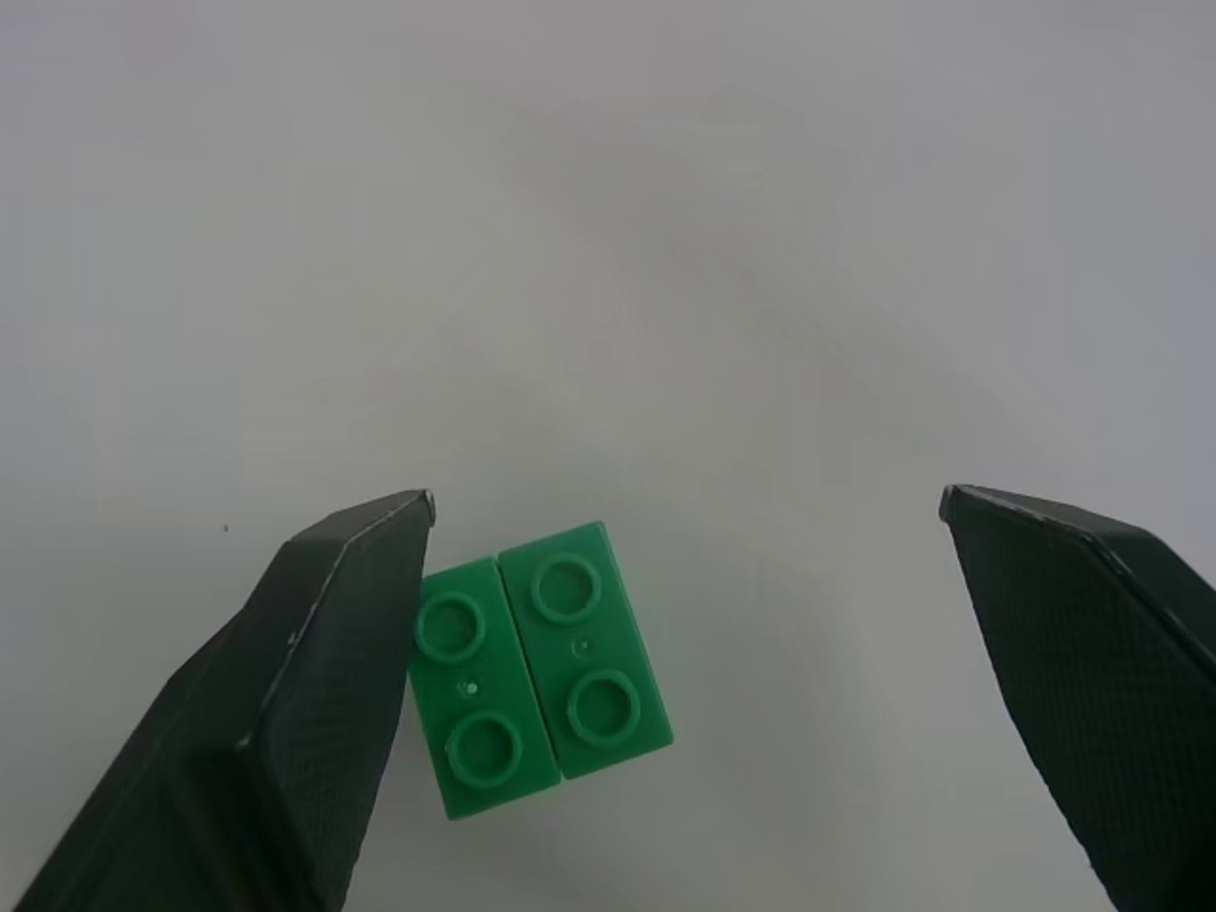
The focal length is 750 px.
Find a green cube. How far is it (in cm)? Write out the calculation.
Location: (487, 740)
Edge pixels: (437, 575), (505, 800)
Size in the image = sqrt((505 - 437)^2 + (800 - 575)^2) = 235 px
Physical size ≈ 3.0 cm
Distance = focal length * physical size / size in the image = 750 * 3.0 / 235 = 9.6 cm
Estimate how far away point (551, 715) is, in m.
0.098
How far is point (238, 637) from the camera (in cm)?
6.3
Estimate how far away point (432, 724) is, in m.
0.097
